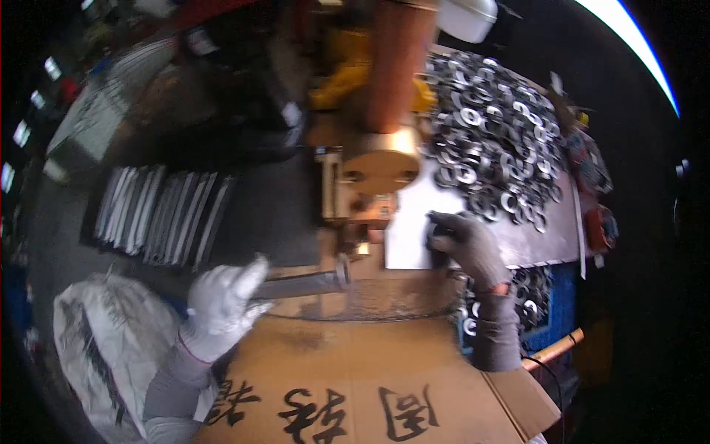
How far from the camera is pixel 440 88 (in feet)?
1.710

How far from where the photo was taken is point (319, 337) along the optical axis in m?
0.356

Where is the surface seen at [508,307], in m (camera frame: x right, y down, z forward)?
(0.278, 0.151, 0.290)

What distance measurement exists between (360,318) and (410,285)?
0.118 metres

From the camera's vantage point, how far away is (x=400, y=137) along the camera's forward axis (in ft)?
0.405

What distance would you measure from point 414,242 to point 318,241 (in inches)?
7.43

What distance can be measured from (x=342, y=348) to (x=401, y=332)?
11.8 cm

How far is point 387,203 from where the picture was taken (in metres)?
0.242

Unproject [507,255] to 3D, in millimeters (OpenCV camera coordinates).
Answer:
(407, 91, 458)

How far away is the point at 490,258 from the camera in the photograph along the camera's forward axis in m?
0.320

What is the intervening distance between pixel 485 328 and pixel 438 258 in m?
0.175

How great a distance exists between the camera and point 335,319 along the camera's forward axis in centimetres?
41.5

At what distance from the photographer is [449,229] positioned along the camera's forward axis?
38.5cm

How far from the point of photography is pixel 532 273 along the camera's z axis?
21.42 inches

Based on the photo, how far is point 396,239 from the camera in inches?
16.92

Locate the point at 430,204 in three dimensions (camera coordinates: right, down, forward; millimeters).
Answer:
(184, -30, 465)
